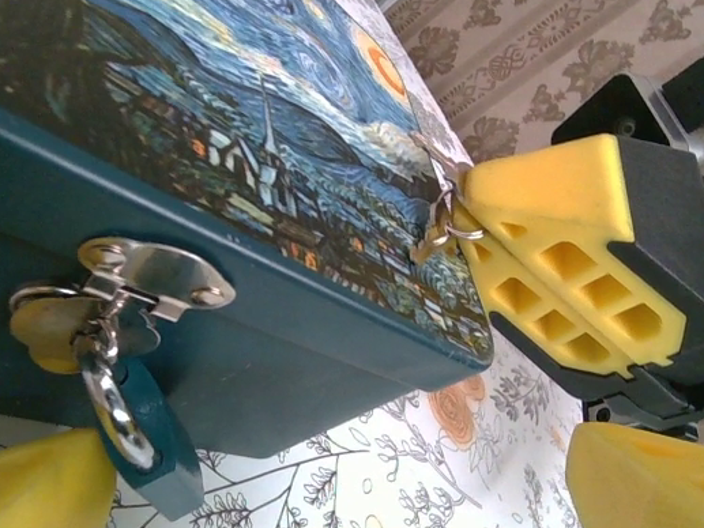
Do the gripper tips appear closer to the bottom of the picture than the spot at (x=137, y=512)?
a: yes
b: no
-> b
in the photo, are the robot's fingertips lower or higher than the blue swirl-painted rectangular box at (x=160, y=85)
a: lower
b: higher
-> a
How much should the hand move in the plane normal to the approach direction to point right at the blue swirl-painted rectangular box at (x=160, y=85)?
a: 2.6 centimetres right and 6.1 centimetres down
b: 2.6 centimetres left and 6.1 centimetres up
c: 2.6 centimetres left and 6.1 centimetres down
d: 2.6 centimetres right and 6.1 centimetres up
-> b
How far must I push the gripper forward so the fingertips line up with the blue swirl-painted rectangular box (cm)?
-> 0.8 centimetres.
